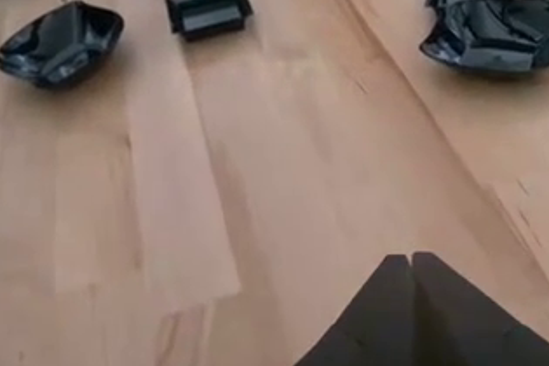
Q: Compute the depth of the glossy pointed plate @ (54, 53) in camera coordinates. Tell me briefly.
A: In this image, the depth of the glossy pointed plate @ (54, 53) is roughly 40.4 centimeters.
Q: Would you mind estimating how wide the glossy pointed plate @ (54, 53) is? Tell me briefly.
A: Measured across, the glossy pointed plate @ (54, 53) comes to 8.4 centimeters.
